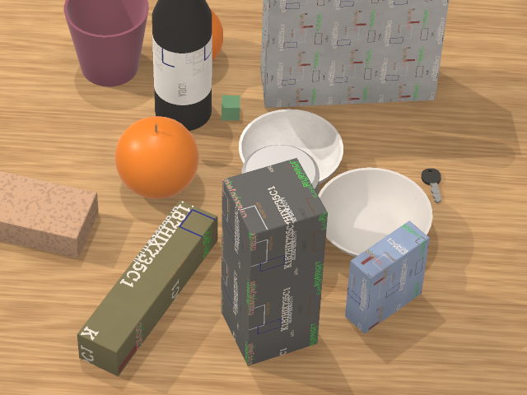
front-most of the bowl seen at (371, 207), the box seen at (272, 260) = the box
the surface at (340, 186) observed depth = 5.9ft
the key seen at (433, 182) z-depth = 6.0ft
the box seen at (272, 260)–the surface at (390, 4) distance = 1.2ft
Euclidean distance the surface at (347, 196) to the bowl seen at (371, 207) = 0.1ft
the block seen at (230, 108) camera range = 6.1ft
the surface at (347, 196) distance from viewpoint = 5.9ft
